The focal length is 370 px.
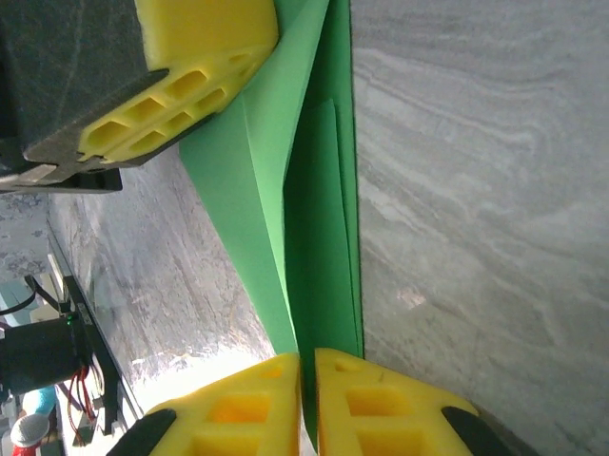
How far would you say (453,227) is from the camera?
70mm

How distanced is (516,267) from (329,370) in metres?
0.042

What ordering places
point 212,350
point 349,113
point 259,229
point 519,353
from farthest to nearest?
point 212,350, point 259,229, point 349,113, point 519,353

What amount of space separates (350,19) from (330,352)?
78 millimetres

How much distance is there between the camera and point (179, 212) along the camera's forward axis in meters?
0.171

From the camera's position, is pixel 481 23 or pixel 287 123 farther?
pixel 287 123

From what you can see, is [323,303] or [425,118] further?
[323,303]

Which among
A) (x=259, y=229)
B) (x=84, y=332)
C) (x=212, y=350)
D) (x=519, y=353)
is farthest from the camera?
(x=84, y=332)

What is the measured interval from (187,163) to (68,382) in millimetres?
384

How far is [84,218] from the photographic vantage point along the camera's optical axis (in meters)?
0.351

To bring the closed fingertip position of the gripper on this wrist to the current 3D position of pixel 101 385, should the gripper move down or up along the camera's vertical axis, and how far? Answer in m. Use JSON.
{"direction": "down", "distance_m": 0.097}

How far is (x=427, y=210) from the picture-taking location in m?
0.074

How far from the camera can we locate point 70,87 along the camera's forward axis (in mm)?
79

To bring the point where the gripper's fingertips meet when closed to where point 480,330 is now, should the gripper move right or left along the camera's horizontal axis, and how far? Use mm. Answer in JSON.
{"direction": "right", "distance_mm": 31}

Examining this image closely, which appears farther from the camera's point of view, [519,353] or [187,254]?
[187,254]

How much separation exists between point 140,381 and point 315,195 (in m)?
0.221

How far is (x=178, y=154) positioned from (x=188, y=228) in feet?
0.111

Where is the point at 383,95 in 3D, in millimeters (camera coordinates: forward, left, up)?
(80, -17, 29)

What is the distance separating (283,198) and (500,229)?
0.175 feet

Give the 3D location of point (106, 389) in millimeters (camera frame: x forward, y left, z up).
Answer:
(301, 164, -133)

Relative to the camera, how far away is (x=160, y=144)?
12.2 cm

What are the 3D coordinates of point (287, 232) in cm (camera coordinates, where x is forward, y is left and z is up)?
(10.4, 0.5, -0.1)

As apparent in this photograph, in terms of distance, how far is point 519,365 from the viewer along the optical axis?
63 mm

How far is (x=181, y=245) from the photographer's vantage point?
17.3 centimetres

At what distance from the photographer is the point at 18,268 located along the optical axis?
0.582m

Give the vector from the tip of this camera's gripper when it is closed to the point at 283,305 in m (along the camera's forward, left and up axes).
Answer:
(0.020, 0.008, 0.012)

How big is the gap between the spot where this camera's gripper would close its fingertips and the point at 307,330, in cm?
1.0
